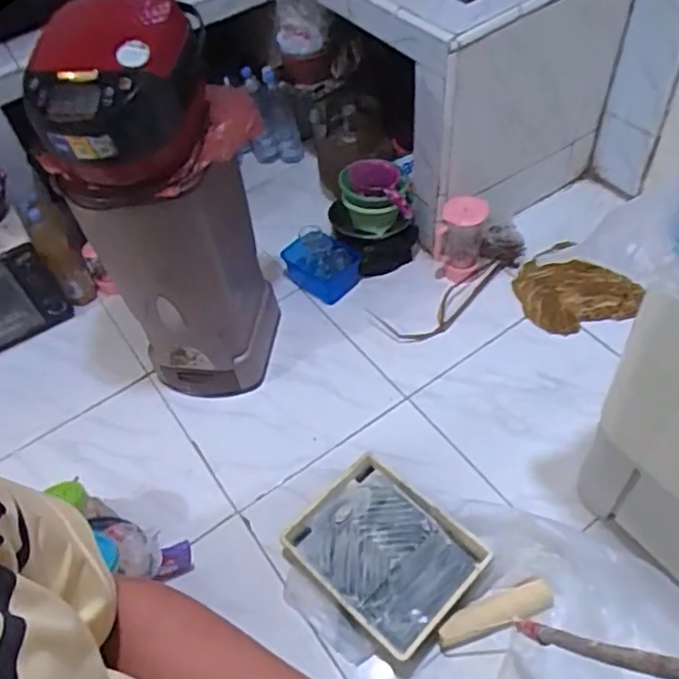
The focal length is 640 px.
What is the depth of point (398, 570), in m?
1.323
